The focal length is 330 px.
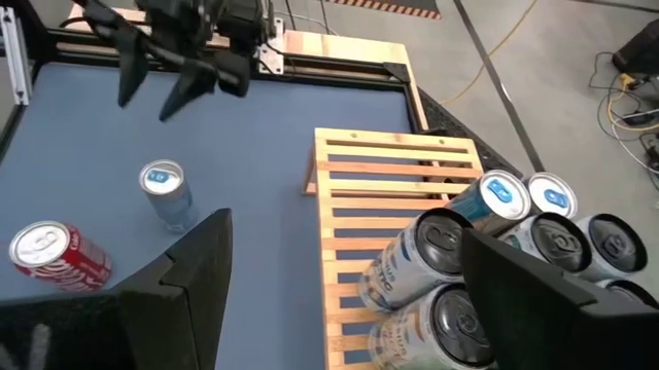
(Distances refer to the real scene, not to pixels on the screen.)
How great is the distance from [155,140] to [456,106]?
1.880 metres

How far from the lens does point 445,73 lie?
2208 millimetres

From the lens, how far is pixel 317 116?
0.694 metres

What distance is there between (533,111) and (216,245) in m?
2.594

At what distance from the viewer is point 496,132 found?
6.668 feet

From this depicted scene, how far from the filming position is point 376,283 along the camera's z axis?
31.4cm

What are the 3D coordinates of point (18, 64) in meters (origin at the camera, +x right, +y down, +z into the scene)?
(-0.529, -0.205, 0.551)

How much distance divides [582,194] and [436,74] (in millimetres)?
1138

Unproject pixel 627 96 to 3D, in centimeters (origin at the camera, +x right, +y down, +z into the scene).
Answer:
(229.3, -70.9, 257.0)

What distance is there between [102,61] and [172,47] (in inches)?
14.17

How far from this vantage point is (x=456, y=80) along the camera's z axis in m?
2.196

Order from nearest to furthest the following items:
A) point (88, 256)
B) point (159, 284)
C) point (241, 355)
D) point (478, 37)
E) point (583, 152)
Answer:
point (159, 284), point (88, 256), point (241, 355), point (583, 152), point (478, 37)

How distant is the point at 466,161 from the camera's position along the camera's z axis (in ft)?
1.649

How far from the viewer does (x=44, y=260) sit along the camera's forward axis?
35.3 cm

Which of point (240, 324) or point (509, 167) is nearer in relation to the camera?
point (240, 324)

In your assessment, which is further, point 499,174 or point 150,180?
point 150,180

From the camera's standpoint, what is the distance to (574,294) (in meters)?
0.063

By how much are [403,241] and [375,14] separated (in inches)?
97.53

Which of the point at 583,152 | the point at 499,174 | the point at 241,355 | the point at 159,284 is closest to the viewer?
the point at 159,284

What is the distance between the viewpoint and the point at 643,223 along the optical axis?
6.284 ft

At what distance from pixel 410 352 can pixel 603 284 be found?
0.165m

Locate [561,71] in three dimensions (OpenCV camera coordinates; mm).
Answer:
(1756, -891, 2540)

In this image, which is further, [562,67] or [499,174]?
[562,67]
